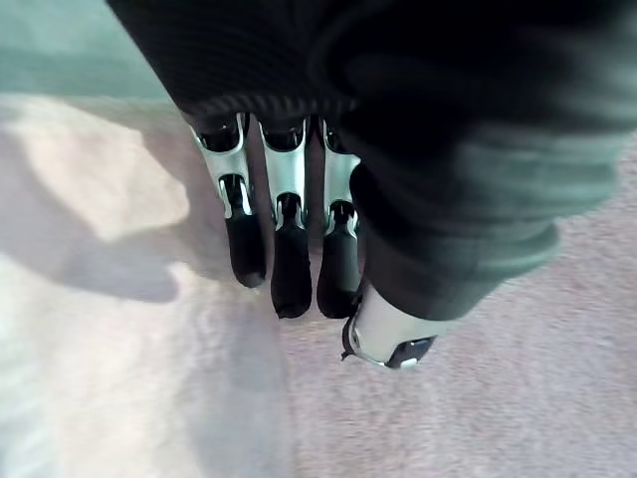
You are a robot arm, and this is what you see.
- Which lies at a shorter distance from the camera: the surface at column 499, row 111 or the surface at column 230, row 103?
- The surface at column 499, row 111.
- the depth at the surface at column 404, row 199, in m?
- Approximately 0.066 m.
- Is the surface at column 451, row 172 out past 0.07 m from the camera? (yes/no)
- No.
